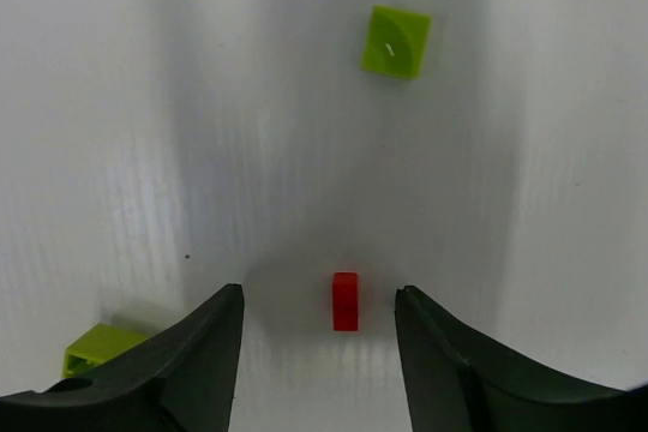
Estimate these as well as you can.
Query: To be placed on the small yellow-green lego seen at 106,341, does the tiny yellow-green lego seen at 396,39 have to go down or up in the frame?
Result: Down.
Query: Getting the small yellow-green lego seen at 106,341 to the tiny yellow-green lego seen at 396,39 means moving it which way on screen, right or left?
Result: Right.
Query: Is the tiny yellow-green lego seen at 396,39 narrower than a width of 1.2in?
Result: Yes.
